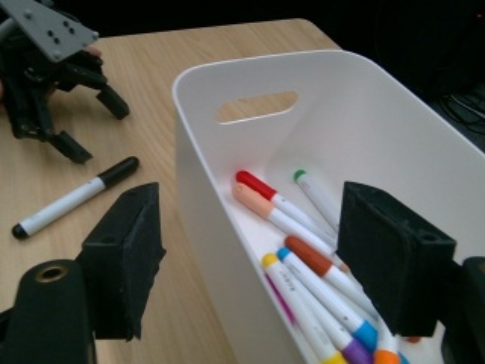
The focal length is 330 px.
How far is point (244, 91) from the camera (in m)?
0.275
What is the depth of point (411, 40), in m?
1.437
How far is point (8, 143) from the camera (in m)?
0.361
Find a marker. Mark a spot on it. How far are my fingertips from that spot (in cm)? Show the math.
Where the fingertips would meet: at (248, 201), depth ≈ 11.2 cm
Marker: at (118, 172), depth ≈ 33.9 cm
Forward = object depth − fingertip depth = 33.9 − 11.2 = 22.7 cm
Right of the fingertips ≈ -11.5 cm
Down from the fingertips ≈ -1.7 cm
Straight-line distance = √(forward² + right² + down²) = √(22.7² + (-11.5)² + (-1.7)²) = 25.5 cm
